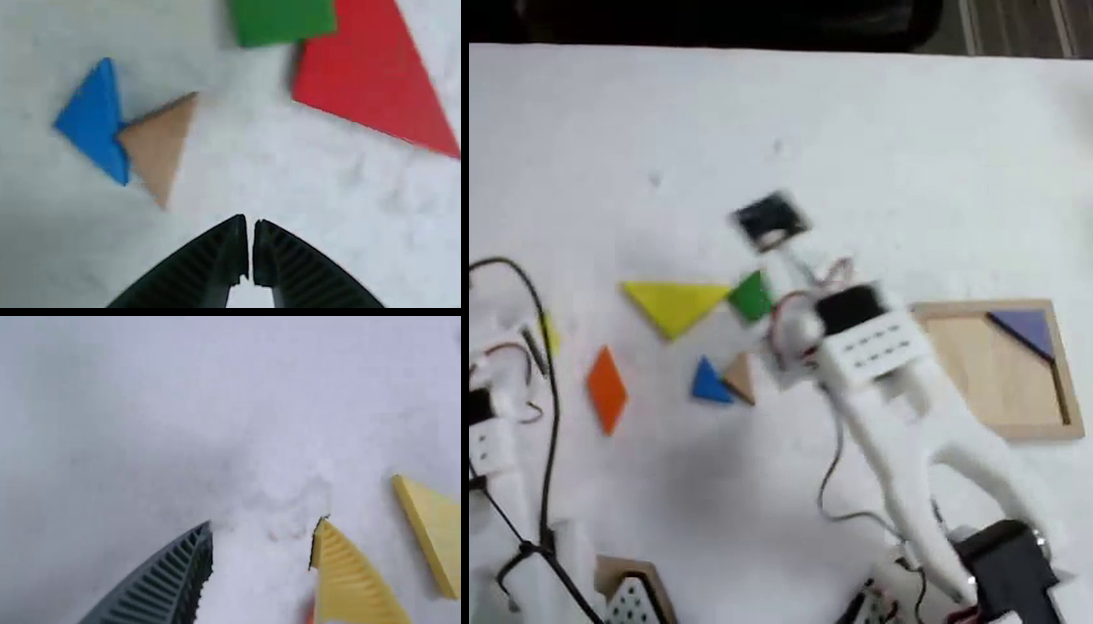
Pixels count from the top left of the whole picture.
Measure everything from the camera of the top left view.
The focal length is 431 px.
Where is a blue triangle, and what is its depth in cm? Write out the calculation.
Location: (97, 125)
Edges: (58, 130), (123, 119)
Apparent span = √((123 - 58)² + (130 - 119)²) = 66 px
Actual span ≈ 2.6 cm
Distance from the camera = focal length · actual span / apparent span = 431 · 2.6 / 66 = 17.0 cm
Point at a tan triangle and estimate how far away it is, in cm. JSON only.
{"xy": [158, 143], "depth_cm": 17.6}
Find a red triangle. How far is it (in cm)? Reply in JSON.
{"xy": [366, 64], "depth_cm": 17.2}
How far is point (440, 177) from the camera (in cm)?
18.6
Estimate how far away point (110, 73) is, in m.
0.171
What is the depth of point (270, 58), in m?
0.178
